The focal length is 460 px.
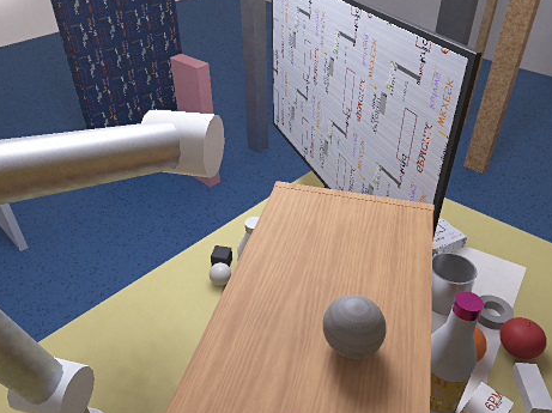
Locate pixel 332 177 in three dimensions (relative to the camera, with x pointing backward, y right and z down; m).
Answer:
(-0.915, 0.110, -0.057)

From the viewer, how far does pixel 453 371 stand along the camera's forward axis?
583 mm

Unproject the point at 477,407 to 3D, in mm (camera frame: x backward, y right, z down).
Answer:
(-649, 271, 272)

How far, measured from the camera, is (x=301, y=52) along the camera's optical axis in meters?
0.91

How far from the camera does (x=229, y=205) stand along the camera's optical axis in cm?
215.9

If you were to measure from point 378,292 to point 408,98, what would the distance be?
34.3cm

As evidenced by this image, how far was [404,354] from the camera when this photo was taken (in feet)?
1.08

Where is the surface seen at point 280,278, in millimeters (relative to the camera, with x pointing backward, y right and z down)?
(-388, 4, 60)

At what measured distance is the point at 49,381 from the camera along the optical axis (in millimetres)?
492

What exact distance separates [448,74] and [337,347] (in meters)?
0.38

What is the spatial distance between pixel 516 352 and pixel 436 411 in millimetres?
185

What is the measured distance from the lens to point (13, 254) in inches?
74.59

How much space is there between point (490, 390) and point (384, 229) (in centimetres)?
38.4

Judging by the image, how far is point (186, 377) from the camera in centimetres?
31.4

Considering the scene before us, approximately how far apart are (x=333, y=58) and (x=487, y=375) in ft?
1.85

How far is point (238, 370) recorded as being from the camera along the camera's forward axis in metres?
0.32

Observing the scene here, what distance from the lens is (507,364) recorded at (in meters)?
0.75

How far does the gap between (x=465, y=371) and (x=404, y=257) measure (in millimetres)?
265
